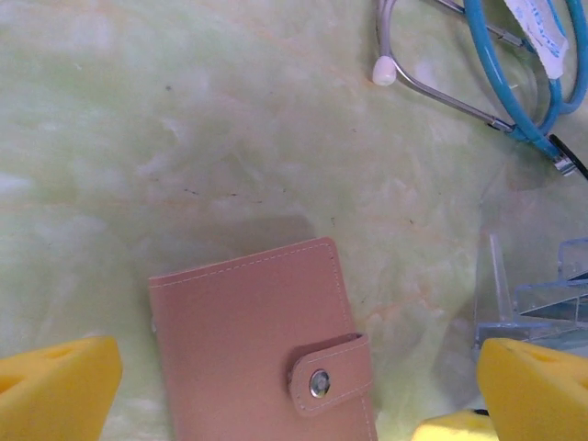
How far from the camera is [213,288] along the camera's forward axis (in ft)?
0.412

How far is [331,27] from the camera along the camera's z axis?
179 mm

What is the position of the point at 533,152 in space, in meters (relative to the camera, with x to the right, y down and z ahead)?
(0.181, -0.051, 0.271)

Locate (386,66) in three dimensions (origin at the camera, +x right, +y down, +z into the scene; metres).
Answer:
(0.046, -0.077, 0.181)

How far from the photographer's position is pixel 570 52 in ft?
1.027

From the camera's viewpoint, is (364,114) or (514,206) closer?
(364,114)

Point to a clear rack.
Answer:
(541, 293)

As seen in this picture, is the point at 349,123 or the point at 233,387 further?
the point at 349,123

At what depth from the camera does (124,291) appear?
0.409ft

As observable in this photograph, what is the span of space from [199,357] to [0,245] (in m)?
0.070

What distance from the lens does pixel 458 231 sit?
21.9cm

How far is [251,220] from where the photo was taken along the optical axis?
15.1 centimetres

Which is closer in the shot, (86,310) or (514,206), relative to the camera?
(86,310)

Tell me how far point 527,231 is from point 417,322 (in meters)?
0.128

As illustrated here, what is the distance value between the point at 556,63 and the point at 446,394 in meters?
0.217

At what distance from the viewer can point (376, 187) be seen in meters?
0.187

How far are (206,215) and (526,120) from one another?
0.220 meters

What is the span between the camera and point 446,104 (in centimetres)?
21.8
